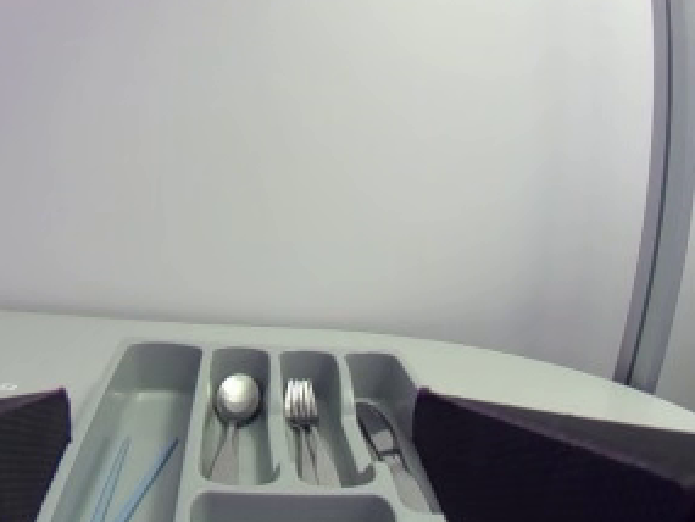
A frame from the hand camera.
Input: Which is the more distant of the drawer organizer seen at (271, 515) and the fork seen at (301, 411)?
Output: The fork lies farther out.
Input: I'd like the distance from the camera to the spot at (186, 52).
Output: I'd say 71.4 centimeters.
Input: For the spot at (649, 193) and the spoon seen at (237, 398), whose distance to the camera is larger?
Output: The spot at (649, 193), I'd say.
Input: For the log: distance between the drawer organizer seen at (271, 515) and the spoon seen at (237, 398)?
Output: Just about 18.9 centimeters.
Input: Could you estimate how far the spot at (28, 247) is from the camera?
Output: 72.5 centimeters or so.
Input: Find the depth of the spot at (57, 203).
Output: Estimated at 72.1 centimeters.
